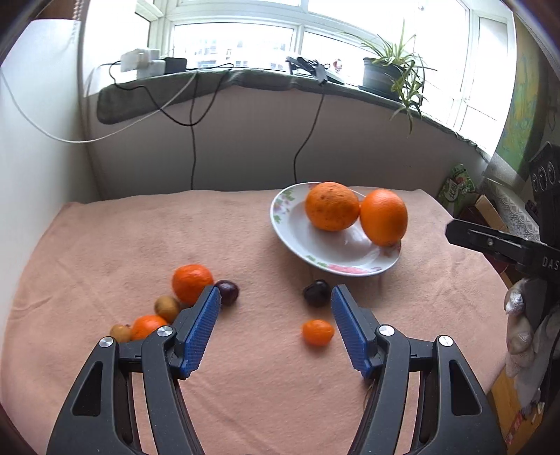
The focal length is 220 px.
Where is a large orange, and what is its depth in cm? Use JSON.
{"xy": [331, 204], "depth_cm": 24.7}
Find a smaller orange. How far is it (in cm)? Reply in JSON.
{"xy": [317, 332], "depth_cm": 16.5}
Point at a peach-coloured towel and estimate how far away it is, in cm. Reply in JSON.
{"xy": [261, 394], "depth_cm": 13.4}
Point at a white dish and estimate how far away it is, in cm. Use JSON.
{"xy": [347, 253], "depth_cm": 25.8}
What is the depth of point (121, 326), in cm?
13.7
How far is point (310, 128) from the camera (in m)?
0.44
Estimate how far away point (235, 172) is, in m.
0.46
